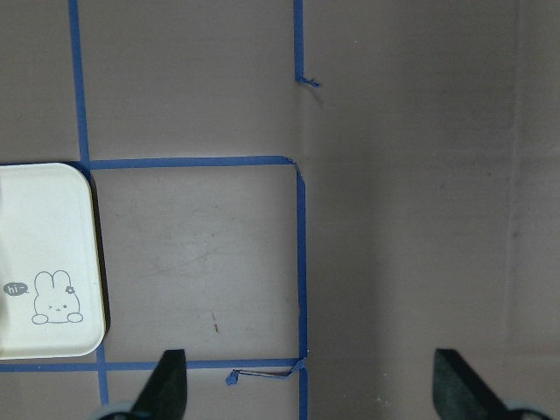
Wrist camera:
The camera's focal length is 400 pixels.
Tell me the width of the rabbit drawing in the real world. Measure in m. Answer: 0.047
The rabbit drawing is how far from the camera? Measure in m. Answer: 0.470
